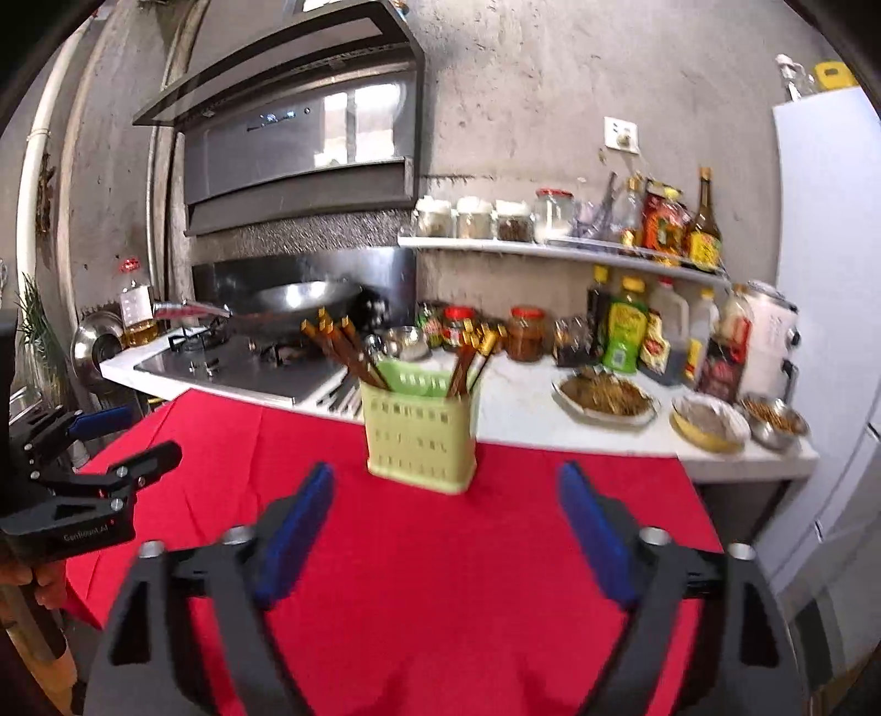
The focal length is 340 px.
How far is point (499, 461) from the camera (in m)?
0.473
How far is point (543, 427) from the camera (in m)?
0.563
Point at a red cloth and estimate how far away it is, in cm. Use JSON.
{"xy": [427, 602], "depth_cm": 26.9}
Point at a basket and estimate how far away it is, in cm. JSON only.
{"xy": [420, 433], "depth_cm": 39.3}
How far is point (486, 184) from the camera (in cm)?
74.7
